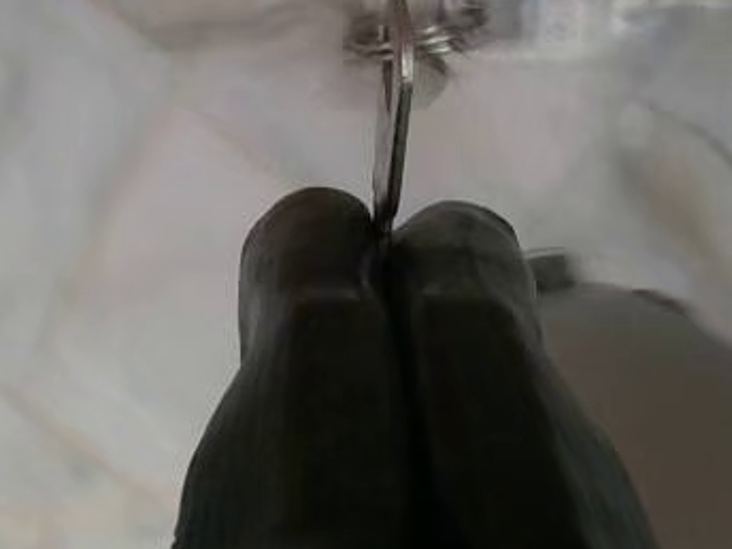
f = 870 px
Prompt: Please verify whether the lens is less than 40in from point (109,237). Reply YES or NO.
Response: YES

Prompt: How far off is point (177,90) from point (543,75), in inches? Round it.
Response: 11

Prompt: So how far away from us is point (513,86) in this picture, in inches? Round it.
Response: 25

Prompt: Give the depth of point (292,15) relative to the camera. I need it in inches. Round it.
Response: 24

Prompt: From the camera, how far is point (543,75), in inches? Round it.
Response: 25

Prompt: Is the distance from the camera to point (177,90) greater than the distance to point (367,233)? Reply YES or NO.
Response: YES

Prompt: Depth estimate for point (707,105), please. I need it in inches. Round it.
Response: 25

